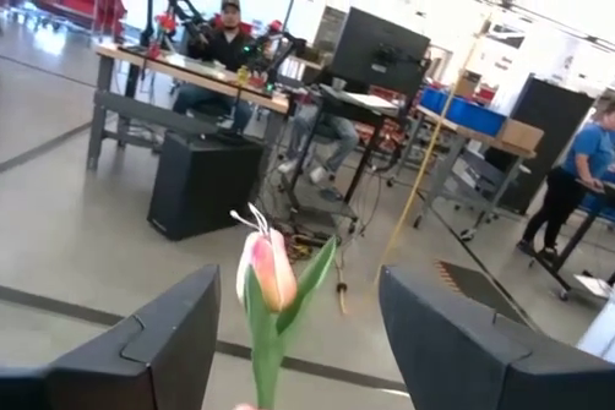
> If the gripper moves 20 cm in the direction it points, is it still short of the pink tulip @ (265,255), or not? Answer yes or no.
No
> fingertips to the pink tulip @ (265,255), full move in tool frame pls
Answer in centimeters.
Left by 1.4 cm; down by 4.2 cm; forward by 10.4 cm
